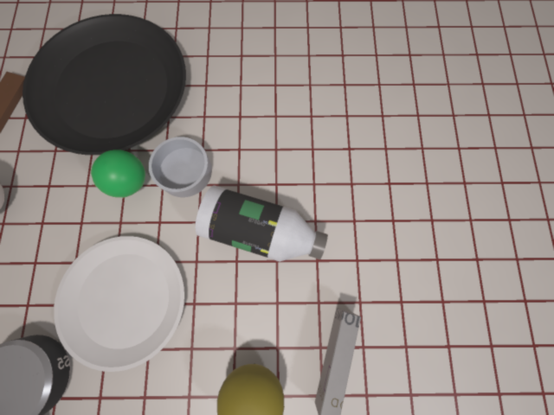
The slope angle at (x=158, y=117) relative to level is 27°.
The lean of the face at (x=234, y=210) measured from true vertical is 81°.
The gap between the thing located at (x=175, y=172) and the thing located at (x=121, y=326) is 6.2 cm.
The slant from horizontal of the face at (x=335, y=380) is 0°.
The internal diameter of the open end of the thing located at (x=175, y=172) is 6.4 cm.
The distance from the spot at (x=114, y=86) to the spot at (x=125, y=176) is 16.1 cm.
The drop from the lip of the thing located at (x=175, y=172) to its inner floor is 2.4 cm.
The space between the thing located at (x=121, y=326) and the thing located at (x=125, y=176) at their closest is 4.6 cm.
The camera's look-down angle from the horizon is 77°.
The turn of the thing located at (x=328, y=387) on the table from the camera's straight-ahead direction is 16°.
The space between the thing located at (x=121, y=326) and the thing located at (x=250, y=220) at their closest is 4.4 cm.
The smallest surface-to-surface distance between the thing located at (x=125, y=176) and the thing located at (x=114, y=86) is 0.6 cm.
